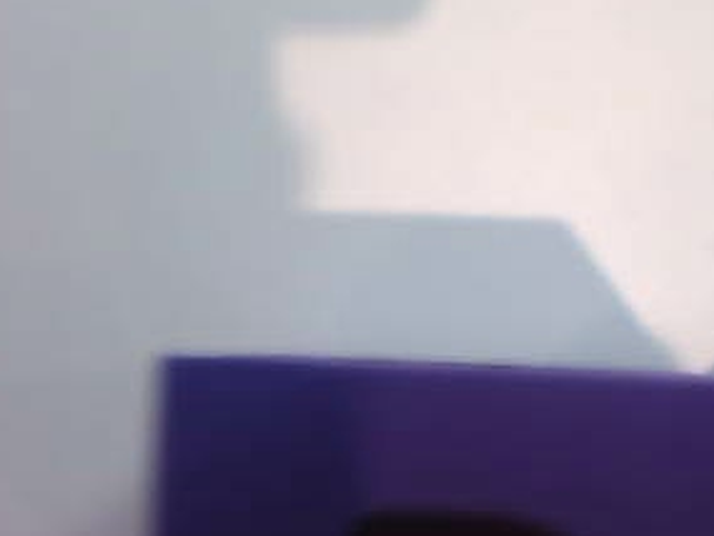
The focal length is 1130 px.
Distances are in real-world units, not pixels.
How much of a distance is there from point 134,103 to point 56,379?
0.04 metres

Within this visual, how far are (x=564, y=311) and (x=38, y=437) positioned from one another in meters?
0.07

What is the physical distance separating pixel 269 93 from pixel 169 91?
0.49 inches

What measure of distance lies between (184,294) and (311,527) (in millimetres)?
71

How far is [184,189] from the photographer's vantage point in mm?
151

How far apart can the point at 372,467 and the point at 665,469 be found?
0.02 meters

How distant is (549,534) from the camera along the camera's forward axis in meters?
0.08

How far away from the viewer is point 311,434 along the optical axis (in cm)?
8.6

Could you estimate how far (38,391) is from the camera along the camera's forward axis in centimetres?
15.6

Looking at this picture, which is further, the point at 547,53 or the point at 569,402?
the point at 547,53

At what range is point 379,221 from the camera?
0.494 ft

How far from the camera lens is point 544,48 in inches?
5.75

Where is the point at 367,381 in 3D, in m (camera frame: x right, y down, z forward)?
(0.001, 0.008, 0.085)

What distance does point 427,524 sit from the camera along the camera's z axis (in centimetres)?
8.5

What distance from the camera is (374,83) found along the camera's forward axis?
148mm

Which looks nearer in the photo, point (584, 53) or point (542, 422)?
point (542, 422)

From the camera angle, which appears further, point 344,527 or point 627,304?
point 627,304

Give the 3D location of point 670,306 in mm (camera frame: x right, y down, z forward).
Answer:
(42, 5, 150)

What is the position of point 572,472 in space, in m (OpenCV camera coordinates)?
(0.016, 0.015, 0.083)

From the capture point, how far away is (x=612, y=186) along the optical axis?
0.15 meters

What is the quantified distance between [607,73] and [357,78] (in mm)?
33
